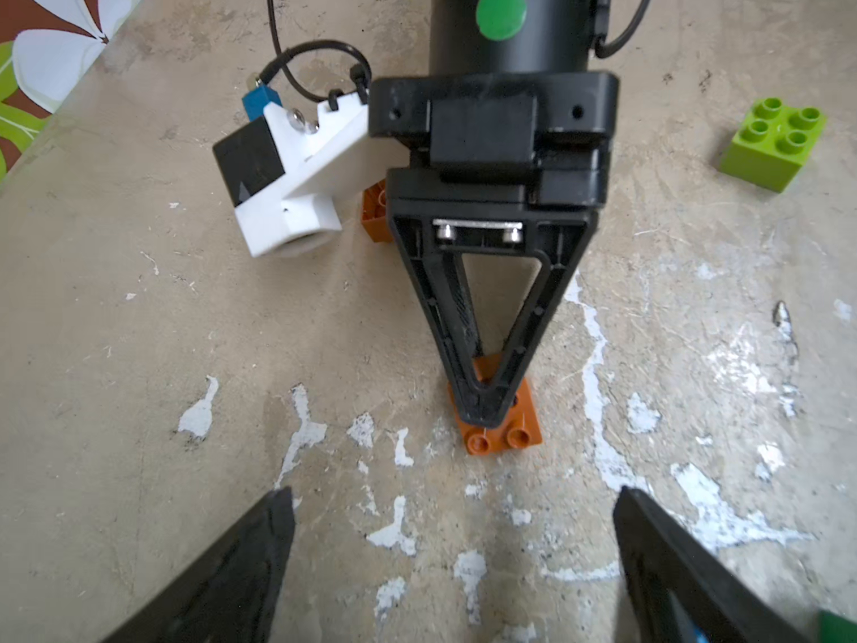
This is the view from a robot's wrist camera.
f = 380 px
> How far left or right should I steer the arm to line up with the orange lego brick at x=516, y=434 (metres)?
right 0.024 m
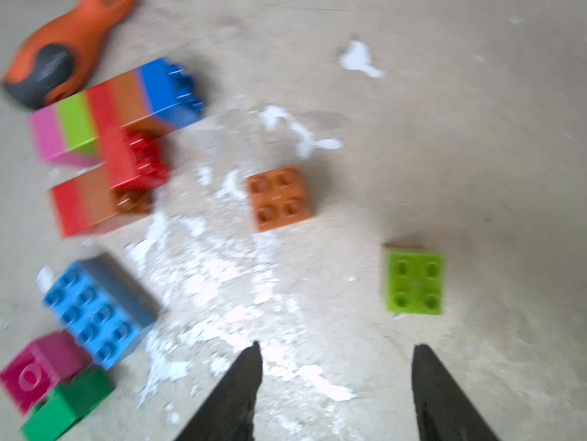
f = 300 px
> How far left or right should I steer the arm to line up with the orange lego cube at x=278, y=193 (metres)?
left 0.034 m
